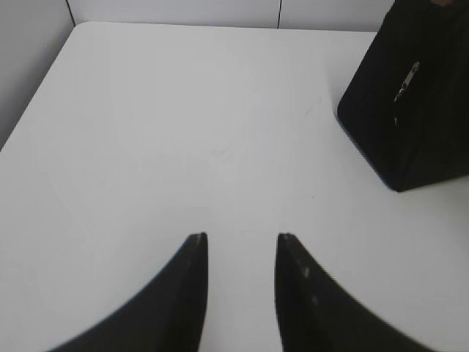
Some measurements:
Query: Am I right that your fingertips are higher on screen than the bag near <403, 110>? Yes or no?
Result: no
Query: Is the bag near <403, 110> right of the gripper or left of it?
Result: right
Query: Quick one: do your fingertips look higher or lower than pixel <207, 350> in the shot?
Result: higher
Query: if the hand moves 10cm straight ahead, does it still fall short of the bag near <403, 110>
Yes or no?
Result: yes
